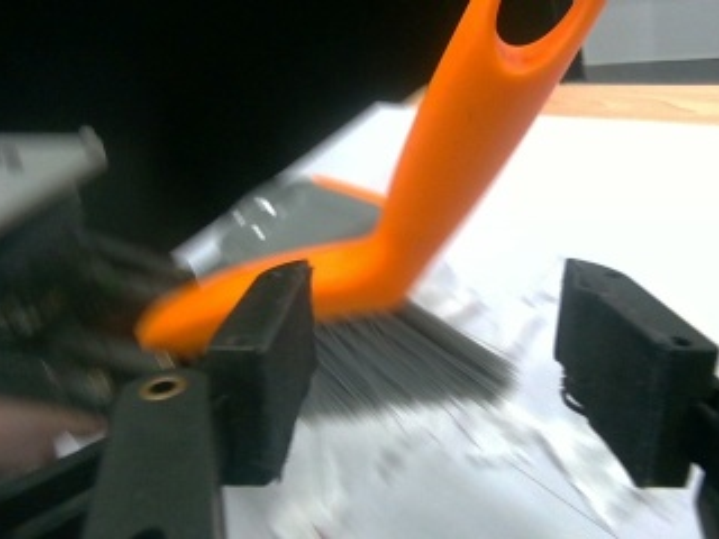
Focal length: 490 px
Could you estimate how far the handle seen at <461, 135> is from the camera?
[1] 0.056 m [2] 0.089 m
[2] 0.089 m
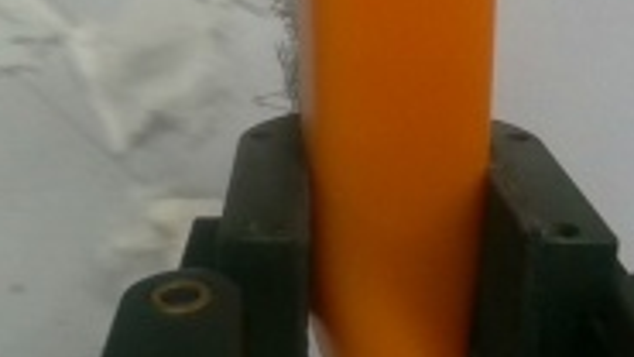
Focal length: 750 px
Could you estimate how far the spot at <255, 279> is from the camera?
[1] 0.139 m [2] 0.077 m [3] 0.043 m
[2] 0.077 m
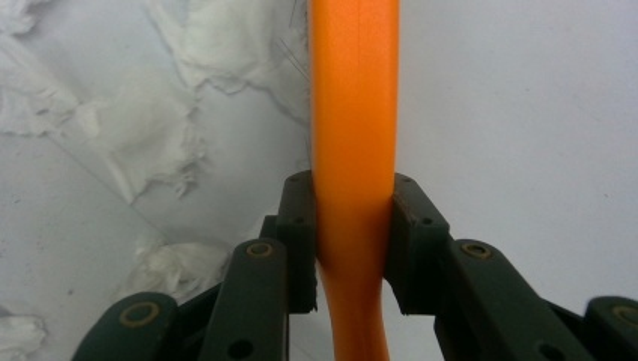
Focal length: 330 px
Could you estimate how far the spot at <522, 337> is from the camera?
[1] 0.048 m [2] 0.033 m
[1] 0.048 m
